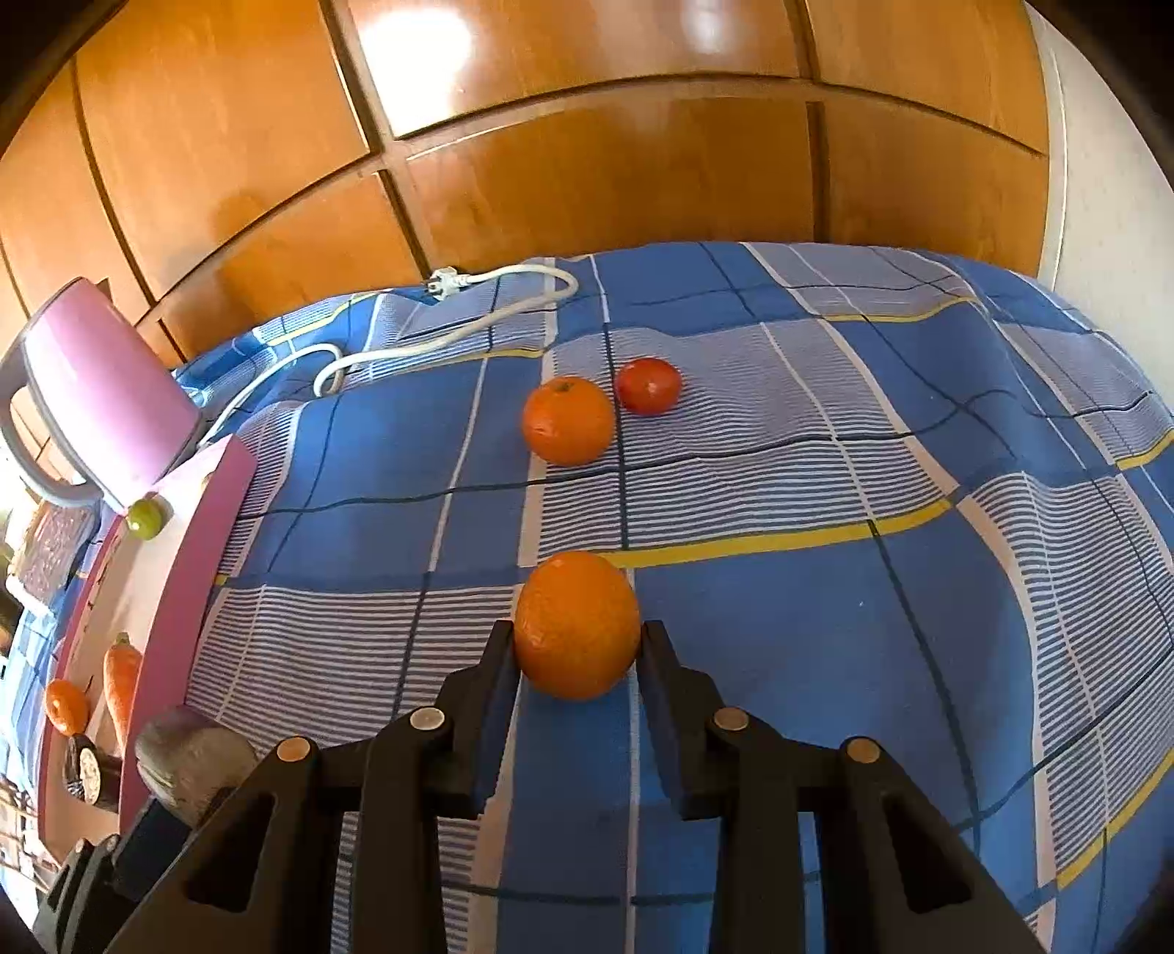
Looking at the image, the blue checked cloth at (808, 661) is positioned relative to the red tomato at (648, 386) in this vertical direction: down.
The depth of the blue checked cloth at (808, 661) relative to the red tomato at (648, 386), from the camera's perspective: closer.
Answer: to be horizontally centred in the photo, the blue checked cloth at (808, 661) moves left.
